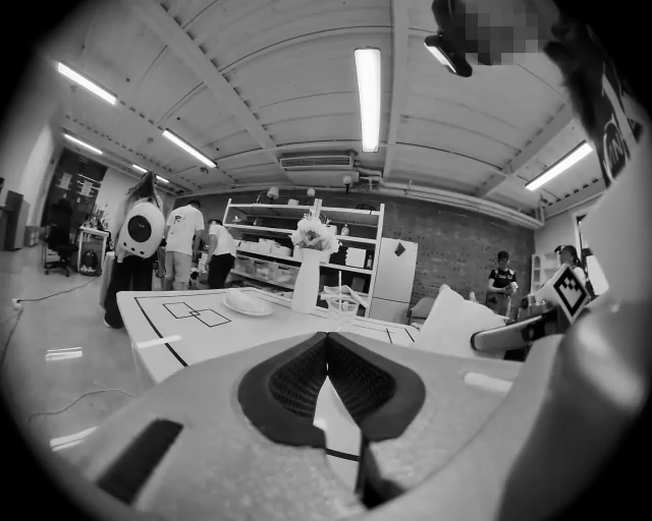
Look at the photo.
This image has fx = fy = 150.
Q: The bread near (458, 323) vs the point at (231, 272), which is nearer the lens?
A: The bread near (458, 323)
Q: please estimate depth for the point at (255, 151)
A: 2.40 m
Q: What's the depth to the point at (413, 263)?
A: 2.01 m
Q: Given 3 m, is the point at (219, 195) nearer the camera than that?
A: No
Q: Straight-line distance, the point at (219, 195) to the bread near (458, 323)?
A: 5.51 m
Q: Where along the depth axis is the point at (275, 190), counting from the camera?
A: 2.69 m
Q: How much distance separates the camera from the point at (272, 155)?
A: 2.43 m
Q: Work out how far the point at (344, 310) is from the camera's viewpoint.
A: 0.40 m
